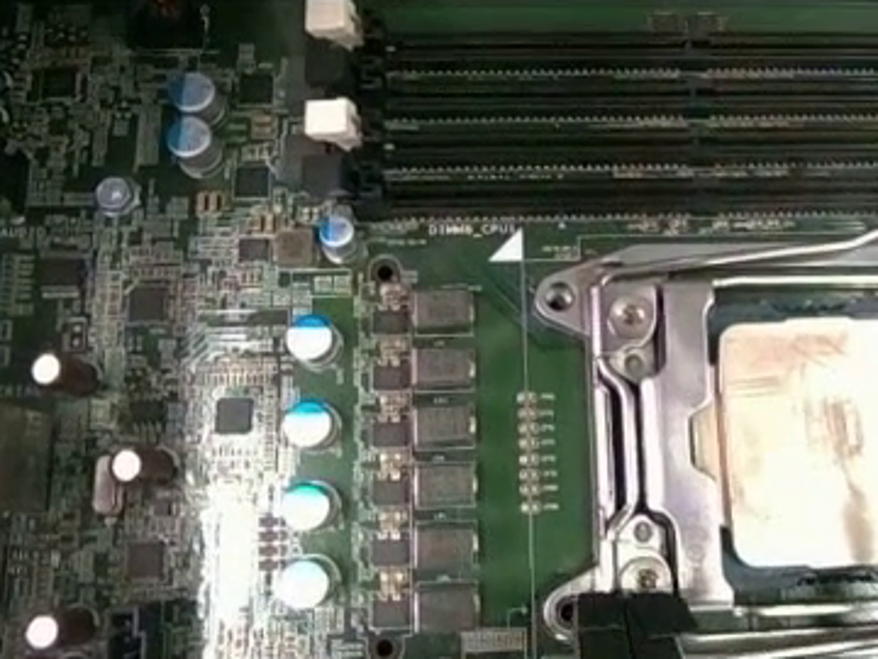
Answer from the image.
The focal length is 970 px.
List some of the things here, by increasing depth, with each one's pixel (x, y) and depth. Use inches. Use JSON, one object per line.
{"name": "blue capacitor", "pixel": [310, 506], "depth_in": 6.3}
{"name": "blue capacitor", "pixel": [310, 423], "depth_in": 6.5}
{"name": "blue capacitor", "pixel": [313, 340], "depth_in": 6.6}
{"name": "blue capacitor", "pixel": [337, 237], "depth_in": 6.8}
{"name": "blue capacitor", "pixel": [191, 142], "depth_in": 6.9}
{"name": "blue capacitor", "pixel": [193, 93], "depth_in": 7.0}

